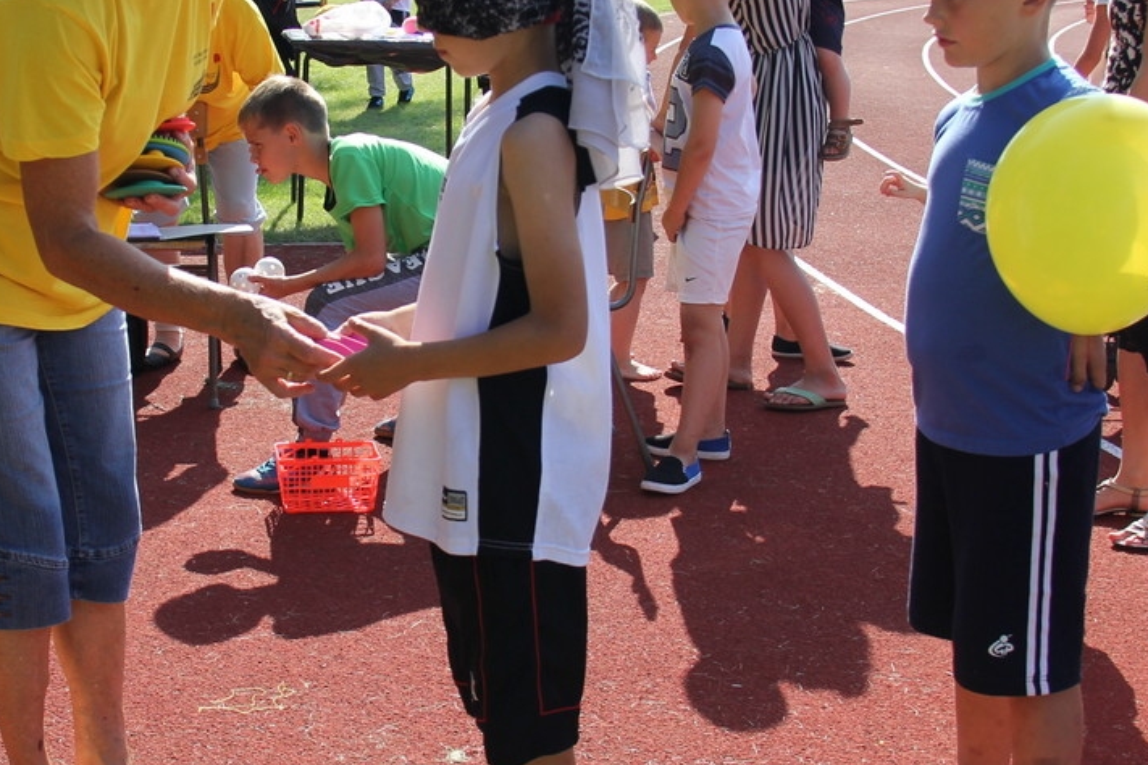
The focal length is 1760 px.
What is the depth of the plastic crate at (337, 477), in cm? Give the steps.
Edges: (276, 469), (385, 471)
Real size ~ 37.5 cm
Size in pixels = sqrt((385 - 276)**2 + (471 - 469)**2) = 109 px
Distance from the camera = focal length * real size / size in pixels = 1760 * 37.5 / 109 = 605.5 cm
